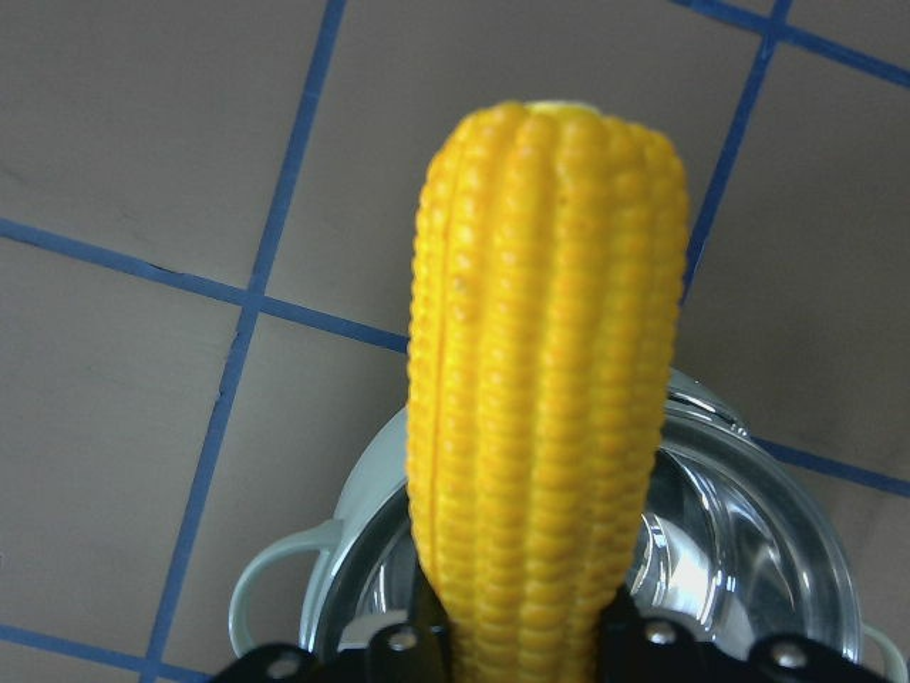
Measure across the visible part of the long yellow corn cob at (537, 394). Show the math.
Physical span ~ 4.7 cm
Opposite edges: (410, 386), (663, 402)
Span in pixels = sqrt((663 - 410)**2 + (402 - 386)**2) = 254 px
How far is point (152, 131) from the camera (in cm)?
36.6
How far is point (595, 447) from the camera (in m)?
0.114
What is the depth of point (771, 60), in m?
0.383
